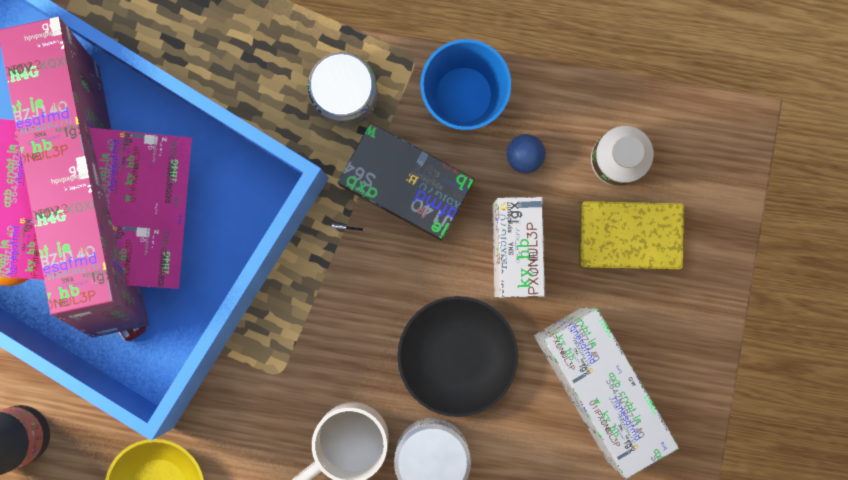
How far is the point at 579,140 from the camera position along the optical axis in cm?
213.6

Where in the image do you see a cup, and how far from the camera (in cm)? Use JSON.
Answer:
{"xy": [465, 84], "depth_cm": 213.3}

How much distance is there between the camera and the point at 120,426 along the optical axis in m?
2.129

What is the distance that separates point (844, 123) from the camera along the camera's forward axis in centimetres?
295.1

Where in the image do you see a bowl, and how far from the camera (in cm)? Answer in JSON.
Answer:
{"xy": [457, 356], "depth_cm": 212.6}

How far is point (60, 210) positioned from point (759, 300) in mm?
1332

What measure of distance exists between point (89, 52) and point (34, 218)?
11.88 inches

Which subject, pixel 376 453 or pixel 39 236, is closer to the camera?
pixel 39 236

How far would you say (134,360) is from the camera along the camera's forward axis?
2.127 metres

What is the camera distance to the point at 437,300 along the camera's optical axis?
2106 millimetres

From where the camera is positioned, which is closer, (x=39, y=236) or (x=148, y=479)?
(x=39, y=236)

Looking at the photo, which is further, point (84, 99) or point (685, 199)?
point (685, 199)

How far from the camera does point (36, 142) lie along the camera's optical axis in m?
1.897

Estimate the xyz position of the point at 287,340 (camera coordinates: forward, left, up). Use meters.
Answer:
(2.130, 0.139, -0.102)

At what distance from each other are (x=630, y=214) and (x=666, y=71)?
886 mm

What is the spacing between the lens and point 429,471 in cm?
201.8

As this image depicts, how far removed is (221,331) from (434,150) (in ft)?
1.014

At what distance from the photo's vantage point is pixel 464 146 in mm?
2135

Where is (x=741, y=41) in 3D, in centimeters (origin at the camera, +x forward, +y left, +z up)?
(295.4, -44.8, 28.0)
